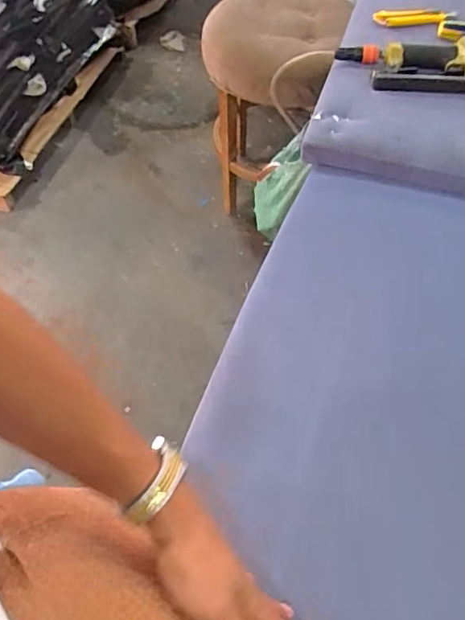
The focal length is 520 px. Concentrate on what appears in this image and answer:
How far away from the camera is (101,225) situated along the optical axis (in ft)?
5.871

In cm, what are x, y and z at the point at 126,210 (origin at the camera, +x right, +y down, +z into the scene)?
(-37.5, -35.6, 184.1)

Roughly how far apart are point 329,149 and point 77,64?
1637mm

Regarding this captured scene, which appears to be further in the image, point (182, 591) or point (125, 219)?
point (125, 219)

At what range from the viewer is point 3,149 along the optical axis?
1.699 m

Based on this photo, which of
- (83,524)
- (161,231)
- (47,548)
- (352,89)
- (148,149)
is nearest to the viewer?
(47,548)

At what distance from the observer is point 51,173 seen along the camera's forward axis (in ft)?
6.251

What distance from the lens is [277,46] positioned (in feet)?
4.334

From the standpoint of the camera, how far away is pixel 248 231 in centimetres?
169.0

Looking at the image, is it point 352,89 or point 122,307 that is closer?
point 352,89

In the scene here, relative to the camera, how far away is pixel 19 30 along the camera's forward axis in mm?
1706

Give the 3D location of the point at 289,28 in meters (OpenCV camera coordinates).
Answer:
(0.150, -0.746, 1.333)

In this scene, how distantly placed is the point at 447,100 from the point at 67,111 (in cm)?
169.7

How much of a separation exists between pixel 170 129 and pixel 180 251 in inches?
25.21

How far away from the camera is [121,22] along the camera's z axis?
2204 millimetres

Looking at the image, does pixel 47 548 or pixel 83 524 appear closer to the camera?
pixel 47 548

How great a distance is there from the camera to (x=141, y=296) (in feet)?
5.267

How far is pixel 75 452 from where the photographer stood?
1.126 feet

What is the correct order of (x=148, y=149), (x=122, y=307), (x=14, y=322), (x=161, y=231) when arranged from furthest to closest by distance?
(x=148, y=149), (x=161, y=231), (x=122, y=307), (x=14, y=322)

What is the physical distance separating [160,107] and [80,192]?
20.16 inches

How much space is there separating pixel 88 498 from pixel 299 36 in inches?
50.09

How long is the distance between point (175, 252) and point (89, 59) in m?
0.977

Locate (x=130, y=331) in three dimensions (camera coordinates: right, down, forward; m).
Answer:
(-0.303, 0.063, 1.561)
